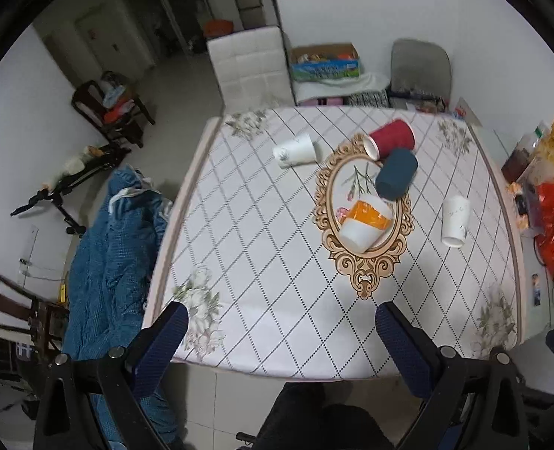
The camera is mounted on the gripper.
Query: Could you check which is nearer to the camera, the point at 175,62 or the point at 310,253?
Result: the point at 310,253
Query: Could you check which is nearer to the camera, the point at 241,281 or the point at 93,192?
Result: the point at 241,281
Query: Could you check which is nearer to the camera, the point at 245,187 or the point at 186,290?
Result: the point at 186,290
Query: The point at 175,62 is how far from the point at 392,373, in centimetres?
Result: around 488.6 cm
Query: The point at 392,373 — depth, in centimetres?
Result: around 30.3 cm
